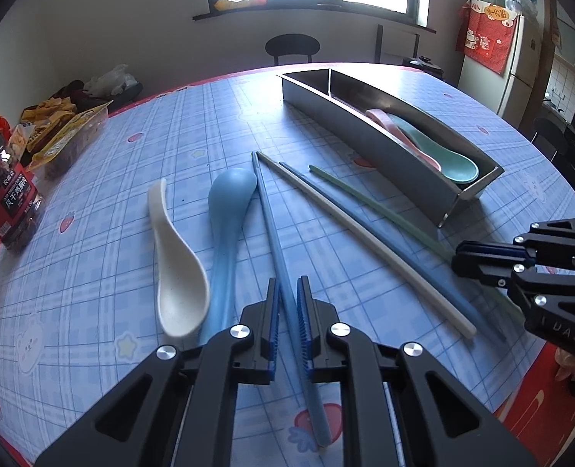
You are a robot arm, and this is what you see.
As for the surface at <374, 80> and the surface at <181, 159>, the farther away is the surface at <374, 80>.
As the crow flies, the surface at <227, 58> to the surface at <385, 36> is 98.7 centimeters.
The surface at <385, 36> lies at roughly 99.0 centimeters from the camera.
